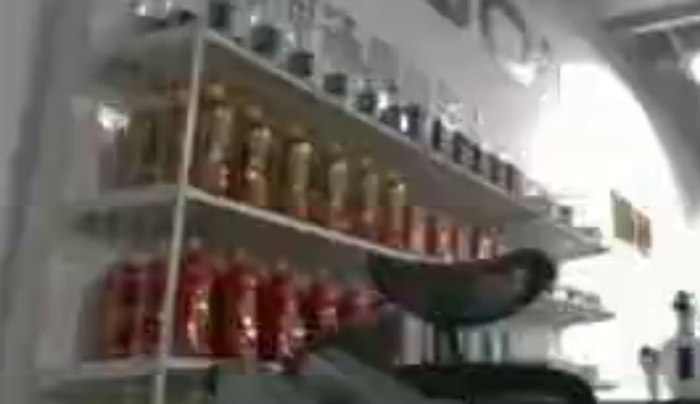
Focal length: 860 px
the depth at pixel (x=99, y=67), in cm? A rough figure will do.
approximately 46 centimetres

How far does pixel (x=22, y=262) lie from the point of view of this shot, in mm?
approximately 441 millimetres

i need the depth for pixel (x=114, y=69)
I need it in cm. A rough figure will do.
approximately 47 centimetres

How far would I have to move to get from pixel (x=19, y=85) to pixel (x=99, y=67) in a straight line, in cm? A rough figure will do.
approximately 4 centimetres

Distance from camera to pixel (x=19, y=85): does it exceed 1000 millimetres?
no

